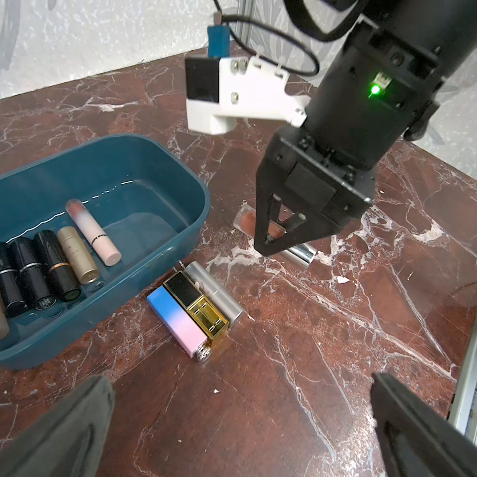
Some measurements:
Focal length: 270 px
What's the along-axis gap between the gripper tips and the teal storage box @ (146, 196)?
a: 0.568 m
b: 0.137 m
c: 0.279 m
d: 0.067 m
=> c
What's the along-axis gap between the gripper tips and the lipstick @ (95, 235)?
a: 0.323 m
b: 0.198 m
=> b
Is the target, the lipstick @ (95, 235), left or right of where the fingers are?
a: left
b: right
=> a
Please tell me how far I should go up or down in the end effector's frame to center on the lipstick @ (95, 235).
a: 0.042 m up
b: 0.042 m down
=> b
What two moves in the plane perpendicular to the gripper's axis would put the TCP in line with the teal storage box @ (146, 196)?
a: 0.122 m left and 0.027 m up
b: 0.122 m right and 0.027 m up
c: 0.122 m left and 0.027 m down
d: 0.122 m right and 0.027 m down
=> c
